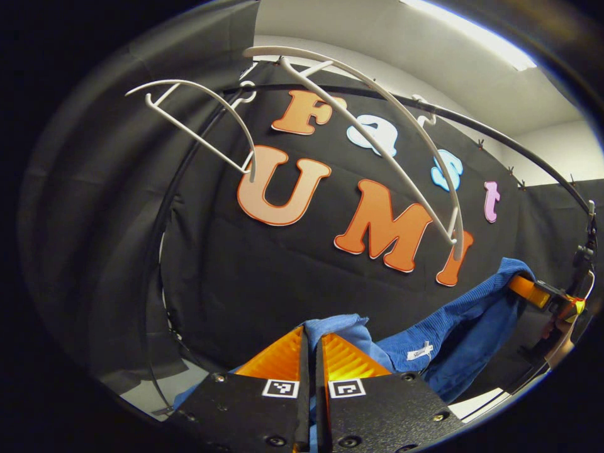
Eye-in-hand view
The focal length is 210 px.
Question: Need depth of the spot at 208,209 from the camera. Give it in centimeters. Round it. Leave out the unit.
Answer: 74

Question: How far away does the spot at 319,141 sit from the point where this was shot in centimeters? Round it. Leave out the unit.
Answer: 71

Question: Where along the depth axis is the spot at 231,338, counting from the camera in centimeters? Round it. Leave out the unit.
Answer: 72

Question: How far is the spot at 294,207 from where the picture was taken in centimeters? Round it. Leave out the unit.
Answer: 69

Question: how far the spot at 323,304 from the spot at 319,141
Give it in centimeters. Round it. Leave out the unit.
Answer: 69

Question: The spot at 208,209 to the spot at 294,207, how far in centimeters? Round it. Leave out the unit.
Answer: 35

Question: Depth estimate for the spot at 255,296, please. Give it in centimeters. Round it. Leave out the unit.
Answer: 71

